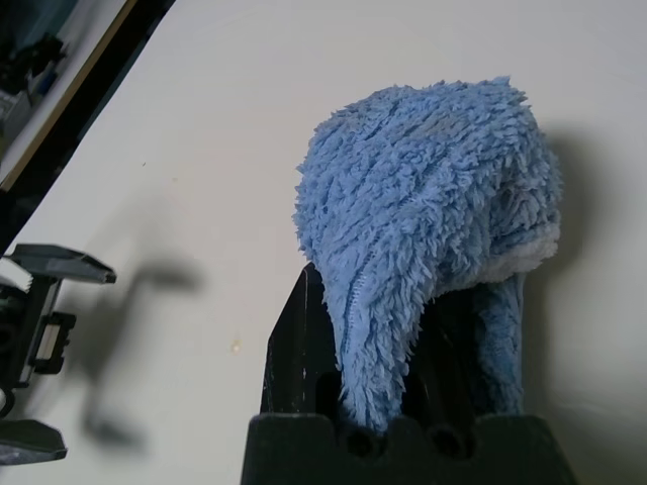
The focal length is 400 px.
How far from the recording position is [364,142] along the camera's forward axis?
98 millimetres

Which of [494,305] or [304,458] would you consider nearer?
[304,458]

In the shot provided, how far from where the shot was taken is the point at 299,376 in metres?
0.077

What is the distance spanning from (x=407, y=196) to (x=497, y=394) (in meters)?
0.050

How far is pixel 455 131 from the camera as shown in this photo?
0.089m

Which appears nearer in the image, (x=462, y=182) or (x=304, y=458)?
(x=304, y=458)

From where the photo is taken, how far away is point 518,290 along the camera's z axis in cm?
10.1

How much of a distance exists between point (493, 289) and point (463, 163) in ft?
0.122

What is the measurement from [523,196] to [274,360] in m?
0.066

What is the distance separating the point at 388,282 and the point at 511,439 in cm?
3.2

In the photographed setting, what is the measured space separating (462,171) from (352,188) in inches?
0.94

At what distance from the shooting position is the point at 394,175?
0.087m

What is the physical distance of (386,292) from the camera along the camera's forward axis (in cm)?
7.7

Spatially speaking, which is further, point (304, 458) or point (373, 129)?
point (373, 129)

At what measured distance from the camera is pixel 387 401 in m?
0.074

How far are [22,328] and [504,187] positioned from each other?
0.247 meters

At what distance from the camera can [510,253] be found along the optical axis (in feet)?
0.311

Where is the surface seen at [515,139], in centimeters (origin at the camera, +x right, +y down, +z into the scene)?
(4.3, -2.2, 8.6)

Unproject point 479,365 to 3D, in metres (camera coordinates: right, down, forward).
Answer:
(0.039, 0.030, 0.095)

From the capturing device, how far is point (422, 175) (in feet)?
0.278

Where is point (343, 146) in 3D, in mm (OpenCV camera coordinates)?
(6, -24, 101)
